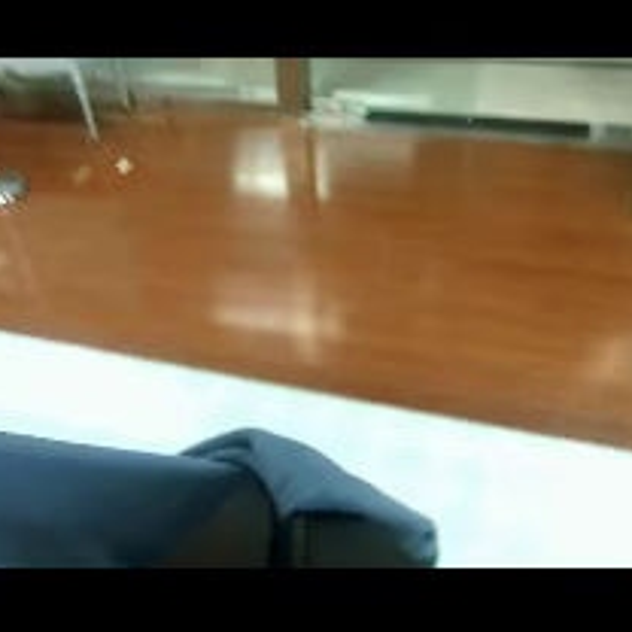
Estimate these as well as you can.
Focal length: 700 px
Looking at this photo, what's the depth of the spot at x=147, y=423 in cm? 89.7
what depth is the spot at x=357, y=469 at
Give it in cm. 83.2
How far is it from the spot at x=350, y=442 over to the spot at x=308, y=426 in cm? 5.9
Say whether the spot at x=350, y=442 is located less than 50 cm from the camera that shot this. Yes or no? no
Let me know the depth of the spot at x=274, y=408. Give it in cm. 90.4
